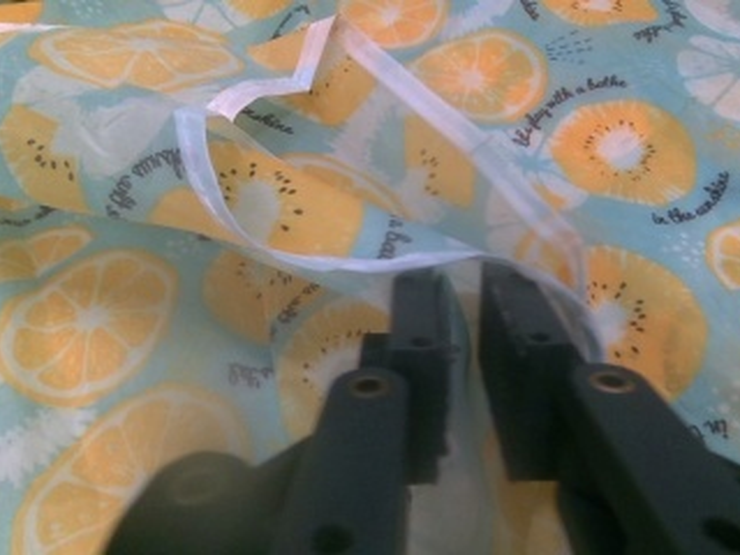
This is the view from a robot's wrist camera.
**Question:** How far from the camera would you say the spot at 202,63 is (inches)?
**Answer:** 7.0 inches

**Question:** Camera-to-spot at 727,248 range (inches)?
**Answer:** 4.9 inches

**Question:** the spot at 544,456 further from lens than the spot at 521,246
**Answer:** no

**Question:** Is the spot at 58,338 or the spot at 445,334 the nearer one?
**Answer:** the spot at 445,334

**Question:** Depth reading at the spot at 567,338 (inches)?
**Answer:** 2.9 inches

